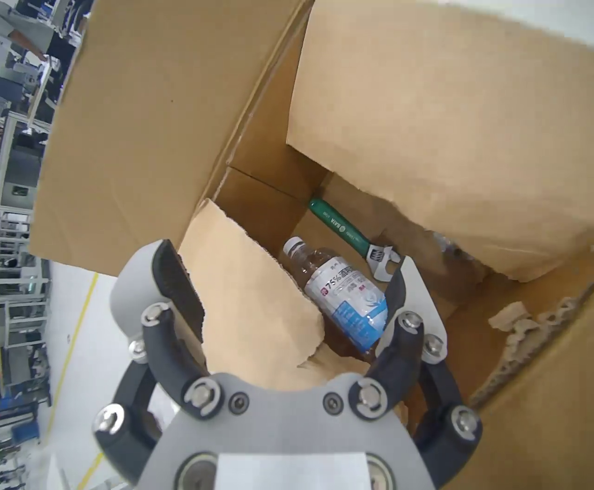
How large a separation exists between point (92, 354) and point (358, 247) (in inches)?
123.10

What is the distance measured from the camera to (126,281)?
0.281ft

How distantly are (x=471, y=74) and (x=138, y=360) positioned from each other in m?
0.204

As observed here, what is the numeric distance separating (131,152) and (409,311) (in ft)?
0.728

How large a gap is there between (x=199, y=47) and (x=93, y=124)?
0.326 feet

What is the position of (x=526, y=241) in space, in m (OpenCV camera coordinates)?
(0.131, -0.004, 0.113)

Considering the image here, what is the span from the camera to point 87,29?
5.14 inches

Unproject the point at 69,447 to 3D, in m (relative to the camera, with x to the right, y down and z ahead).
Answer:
(-3.084, 2.797, 2.670)

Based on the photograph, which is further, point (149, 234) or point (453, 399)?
point (149, 234)

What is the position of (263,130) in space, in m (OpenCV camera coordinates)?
(-0.025, -0.111, 0.208)

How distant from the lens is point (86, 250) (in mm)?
197

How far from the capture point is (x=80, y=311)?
246.4 cm

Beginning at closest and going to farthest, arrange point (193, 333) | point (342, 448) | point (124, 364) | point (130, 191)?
point (342, 448) < point (193, 333) < point (130, 191) < point (124, 364)

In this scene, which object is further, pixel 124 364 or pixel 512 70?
pixel 124 364

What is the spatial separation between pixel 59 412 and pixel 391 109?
517.1 centimetres

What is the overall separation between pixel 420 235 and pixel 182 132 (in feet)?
0.855

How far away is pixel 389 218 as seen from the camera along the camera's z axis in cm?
26.6

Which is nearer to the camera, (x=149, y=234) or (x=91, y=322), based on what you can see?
(x=149, y=234)

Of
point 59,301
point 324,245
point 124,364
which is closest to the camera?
point 324,245

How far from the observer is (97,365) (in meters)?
2.133

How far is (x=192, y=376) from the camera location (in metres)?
0.064

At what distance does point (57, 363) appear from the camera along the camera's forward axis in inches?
117.73

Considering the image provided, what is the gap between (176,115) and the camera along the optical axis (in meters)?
0.173
